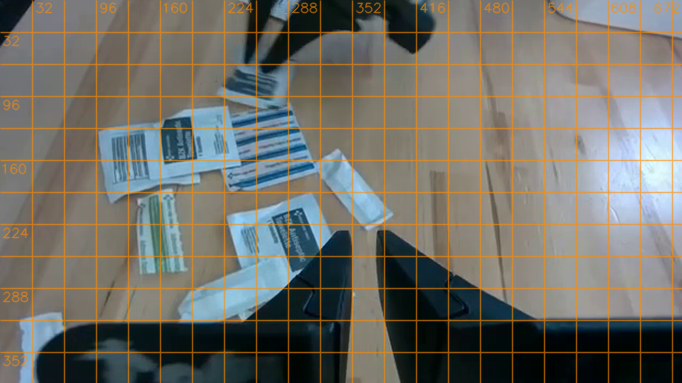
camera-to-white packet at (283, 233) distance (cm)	21.6
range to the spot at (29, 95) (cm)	23.5
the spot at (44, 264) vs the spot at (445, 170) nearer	spot at (44, 264)
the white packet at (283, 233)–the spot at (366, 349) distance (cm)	8.1
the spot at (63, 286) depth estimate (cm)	18.7
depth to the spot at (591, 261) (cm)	23.7
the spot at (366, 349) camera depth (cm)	19.4
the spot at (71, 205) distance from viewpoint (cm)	20.6
